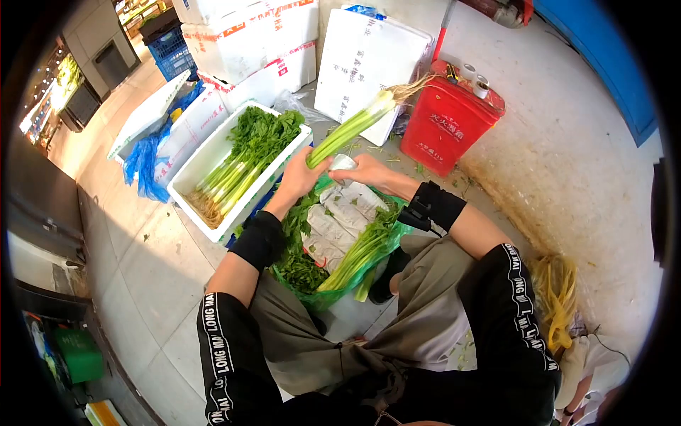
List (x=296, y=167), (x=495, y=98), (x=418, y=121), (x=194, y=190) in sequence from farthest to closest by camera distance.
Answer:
(x=194, y=190), (x=418, y=121), (x=495, y=98), (x=296, y=167)

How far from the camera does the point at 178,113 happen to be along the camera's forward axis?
753mm

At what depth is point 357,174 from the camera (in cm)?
41.5

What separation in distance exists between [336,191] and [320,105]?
573mm

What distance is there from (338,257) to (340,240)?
0.069 m

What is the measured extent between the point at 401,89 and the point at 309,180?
27.6 centimetres

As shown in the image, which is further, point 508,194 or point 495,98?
point 508,194

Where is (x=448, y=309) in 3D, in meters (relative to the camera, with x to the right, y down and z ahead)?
(0.211, 0.185, 0.346)

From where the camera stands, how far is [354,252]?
74.8cm

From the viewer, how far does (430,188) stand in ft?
1.190

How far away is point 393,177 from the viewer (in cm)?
38.9

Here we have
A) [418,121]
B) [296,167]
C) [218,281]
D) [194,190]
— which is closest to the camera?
[218,281]

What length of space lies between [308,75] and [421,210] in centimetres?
123.1

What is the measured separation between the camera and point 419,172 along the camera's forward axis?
1020 millimetres

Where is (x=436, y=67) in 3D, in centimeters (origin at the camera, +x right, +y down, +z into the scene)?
(35.6, -52.2, 59.3)

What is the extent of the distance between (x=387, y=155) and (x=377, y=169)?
702 millimetres

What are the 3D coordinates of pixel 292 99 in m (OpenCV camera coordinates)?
(-0.247, -0.616, 1.048)

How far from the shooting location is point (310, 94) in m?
1.205

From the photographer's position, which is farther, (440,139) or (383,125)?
(383,125)

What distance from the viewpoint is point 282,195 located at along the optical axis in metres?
0.380

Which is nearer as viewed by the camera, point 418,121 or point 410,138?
point 418,121

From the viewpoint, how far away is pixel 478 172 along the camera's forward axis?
958mm

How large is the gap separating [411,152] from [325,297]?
2.551ft
